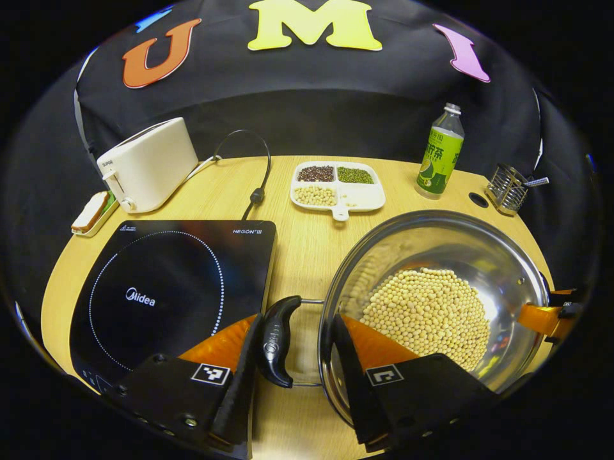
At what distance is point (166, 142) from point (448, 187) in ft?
1.926

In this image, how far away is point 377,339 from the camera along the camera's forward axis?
0.098m

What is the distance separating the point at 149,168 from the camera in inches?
10.74

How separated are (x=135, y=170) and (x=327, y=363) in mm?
404

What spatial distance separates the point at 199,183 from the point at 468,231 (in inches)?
18.98

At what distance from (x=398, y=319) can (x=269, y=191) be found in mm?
297

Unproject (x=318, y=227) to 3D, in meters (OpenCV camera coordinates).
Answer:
(0.015, -0.004, 0.277)

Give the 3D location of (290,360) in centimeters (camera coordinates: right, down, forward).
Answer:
(-1.5, 13.8, 15.3)

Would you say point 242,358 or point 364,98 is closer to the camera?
point 242,358

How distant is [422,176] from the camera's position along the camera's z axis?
30.8cm

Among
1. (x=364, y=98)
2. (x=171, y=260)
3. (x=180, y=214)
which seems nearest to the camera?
(x=171, y=260)

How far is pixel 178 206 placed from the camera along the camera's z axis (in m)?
0.335

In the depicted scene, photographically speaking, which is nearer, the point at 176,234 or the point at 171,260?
the point at 171,260

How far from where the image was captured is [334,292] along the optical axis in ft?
0.448

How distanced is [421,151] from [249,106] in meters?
0.490

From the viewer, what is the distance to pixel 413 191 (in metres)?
0.333

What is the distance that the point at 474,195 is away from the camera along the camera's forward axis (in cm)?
32.8

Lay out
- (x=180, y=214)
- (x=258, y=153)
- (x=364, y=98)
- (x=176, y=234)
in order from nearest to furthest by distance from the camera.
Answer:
(x=176, y=234), (x=180, y=214), (x=364, y=98), (x=258, y=153)

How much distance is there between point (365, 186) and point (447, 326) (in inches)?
10.46

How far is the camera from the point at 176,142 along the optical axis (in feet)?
1.099

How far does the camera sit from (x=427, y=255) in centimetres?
20.3

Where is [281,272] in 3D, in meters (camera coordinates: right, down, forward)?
(-0.030, 0.055, 0.228)
